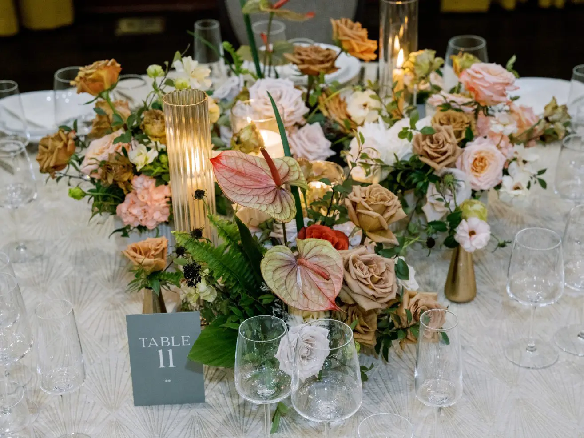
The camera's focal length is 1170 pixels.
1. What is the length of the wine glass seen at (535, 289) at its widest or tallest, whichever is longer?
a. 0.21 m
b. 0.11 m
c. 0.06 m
a
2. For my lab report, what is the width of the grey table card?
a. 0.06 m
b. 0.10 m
b
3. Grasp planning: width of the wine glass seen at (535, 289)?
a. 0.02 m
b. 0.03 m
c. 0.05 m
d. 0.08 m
d
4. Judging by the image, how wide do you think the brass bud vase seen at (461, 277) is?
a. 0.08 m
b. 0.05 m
b
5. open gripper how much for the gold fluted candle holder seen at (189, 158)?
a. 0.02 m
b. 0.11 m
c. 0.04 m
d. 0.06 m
d
